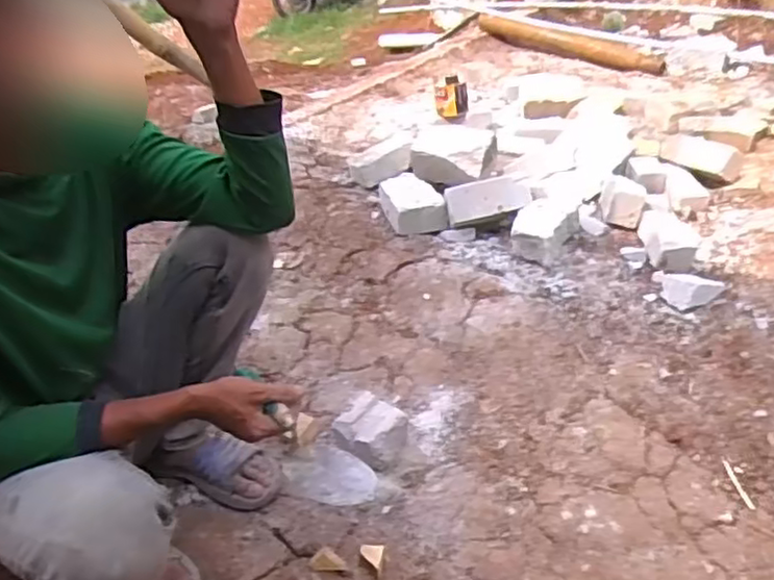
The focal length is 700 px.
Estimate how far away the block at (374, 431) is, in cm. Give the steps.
Edge pixels: (337, 416), (399, 459)
Actual size ≈ 13.2 cm
Size in pixels = √((399 - 337)² + (459 - 416)²) = 75 px
Depth = focal length · actual size / size in pixels = 700 · 13.2 / 75 = 123.2 cm
